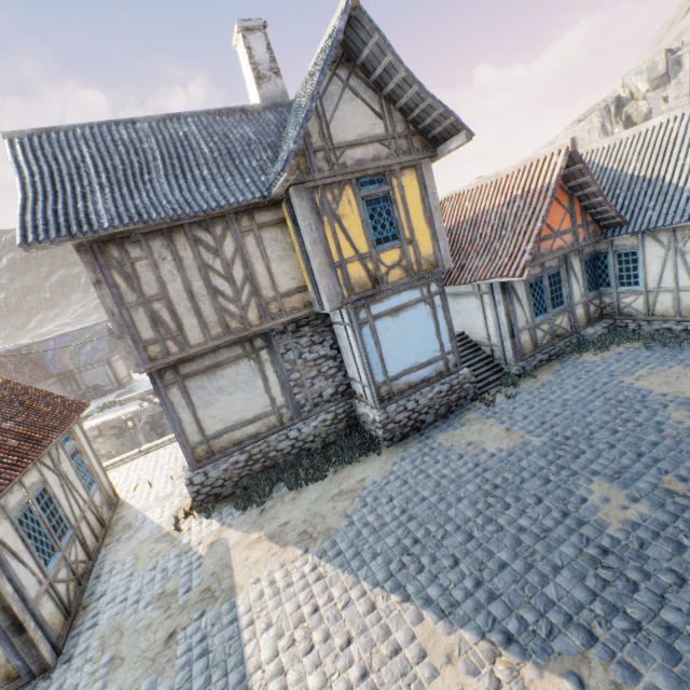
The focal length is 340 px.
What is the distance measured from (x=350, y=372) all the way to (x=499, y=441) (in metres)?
4.37

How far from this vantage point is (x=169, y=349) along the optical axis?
26.5 feet

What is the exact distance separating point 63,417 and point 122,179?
22.2 feet

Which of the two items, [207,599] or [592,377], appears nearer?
[207,599]

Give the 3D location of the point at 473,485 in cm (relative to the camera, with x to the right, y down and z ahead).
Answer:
(265, 289, 709)

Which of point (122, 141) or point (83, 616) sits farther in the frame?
point (122, 141)

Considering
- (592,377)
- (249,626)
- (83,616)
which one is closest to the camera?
(249,626)

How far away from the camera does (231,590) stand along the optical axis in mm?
6348

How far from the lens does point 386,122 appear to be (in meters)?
8.63

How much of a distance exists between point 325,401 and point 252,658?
614 centimetres

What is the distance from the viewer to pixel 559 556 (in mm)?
5191

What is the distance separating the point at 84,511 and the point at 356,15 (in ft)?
42.7

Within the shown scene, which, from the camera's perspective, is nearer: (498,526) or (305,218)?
(498,526)

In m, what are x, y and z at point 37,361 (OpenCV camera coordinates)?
(-26.47, 1.44, 29.67)

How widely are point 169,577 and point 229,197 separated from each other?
8258 millimetres

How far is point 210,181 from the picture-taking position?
8.28 metres

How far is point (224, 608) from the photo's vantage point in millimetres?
6016

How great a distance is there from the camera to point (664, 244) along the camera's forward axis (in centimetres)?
1029

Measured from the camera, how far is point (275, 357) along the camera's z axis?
31.7 feet

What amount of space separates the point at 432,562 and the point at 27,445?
887 cm

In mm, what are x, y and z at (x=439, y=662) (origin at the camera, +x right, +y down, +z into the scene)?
(1190, 4005, 4352)

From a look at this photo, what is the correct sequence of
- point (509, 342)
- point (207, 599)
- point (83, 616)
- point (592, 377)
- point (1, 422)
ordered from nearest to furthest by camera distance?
point (207, 599) → point (83, 616) → point (1, 422) → point (592, 377) → point (509, 342)

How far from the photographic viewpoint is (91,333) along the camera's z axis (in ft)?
102
